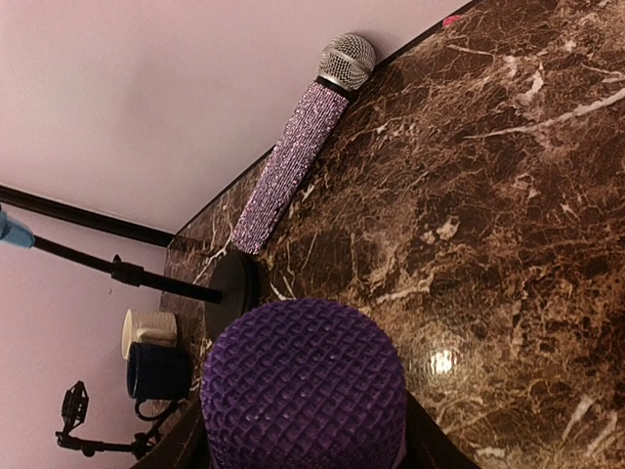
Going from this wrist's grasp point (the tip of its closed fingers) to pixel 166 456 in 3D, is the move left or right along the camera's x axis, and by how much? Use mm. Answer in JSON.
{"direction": "left", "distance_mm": 29}

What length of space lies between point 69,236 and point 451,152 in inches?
30.09

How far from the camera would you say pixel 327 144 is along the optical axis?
314 millimetres

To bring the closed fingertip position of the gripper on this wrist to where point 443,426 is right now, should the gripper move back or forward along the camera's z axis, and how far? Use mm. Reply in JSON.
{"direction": "forward", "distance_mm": 62}

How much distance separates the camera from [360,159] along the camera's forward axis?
0.271 metres

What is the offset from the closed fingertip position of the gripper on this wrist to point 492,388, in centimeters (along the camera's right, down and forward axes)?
(9.7, 2.7, 4.8)

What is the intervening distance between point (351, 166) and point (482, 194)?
126 mm

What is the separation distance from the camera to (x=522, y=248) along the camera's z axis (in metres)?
0.149

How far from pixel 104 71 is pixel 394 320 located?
384 millimetres

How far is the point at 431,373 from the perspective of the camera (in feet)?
0.568

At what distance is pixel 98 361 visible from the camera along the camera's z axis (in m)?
0.599

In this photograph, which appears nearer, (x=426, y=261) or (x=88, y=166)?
(x=426, y=261)

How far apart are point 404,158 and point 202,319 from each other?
361mm

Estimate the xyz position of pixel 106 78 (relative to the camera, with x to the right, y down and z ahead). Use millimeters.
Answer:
(-227, -181, 312)

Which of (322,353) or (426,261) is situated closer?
(322,353)

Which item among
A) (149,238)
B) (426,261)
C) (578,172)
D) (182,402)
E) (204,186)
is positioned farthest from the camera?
(149,238)

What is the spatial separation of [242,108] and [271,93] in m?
0.046

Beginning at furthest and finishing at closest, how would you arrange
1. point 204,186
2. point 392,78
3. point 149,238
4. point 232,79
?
point 149,238, point 204,186, point 232,79, point 392,78

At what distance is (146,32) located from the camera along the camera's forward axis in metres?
0.263

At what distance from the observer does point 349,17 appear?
25.6cm

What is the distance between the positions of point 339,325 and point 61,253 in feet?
1.036

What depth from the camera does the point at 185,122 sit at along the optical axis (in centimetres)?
39.7

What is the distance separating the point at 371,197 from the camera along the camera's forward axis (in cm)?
25.0

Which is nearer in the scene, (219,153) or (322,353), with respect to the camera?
(322,353)

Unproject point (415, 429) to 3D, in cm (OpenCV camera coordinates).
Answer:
(2.6, 4.4, 6.5)

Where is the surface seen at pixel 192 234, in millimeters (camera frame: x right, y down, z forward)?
(-201, -1, 587)

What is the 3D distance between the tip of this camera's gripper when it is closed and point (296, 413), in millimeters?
41
